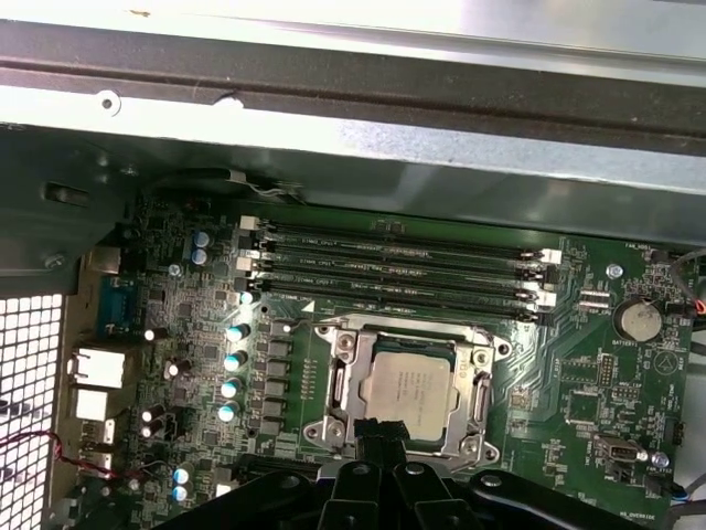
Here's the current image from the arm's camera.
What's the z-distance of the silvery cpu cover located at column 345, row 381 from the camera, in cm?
22.2 cm
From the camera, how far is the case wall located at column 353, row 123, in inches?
3.1 in
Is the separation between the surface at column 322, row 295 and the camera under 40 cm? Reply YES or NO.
YES
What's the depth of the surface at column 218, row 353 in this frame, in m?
0.232 m
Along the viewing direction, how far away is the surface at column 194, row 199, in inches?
9.0 in
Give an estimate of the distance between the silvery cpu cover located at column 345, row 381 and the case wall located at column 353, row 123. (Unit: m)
0.166 m
